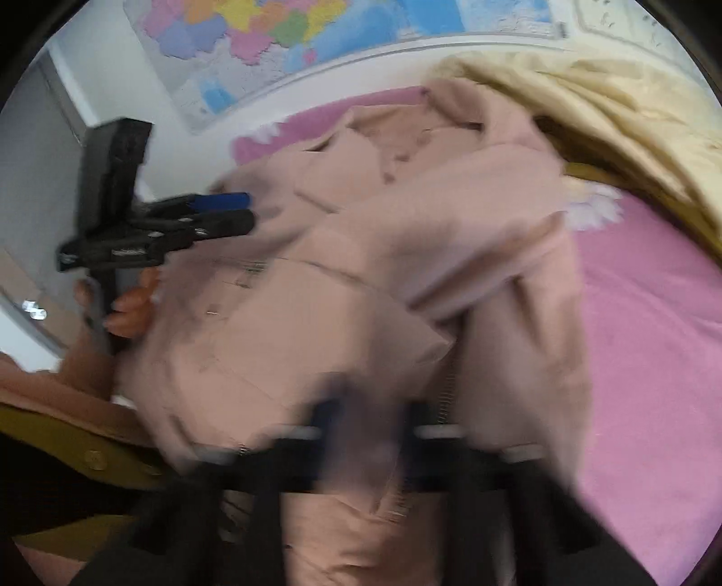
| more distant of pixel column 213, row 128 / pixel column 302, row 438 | Pixel column 213, row 128. |
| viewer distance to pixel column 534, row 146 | 19 centimeters. |
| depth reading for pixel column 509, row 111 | 19 centimeters. |
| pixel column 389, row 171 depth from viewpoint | 28 centimeters. |
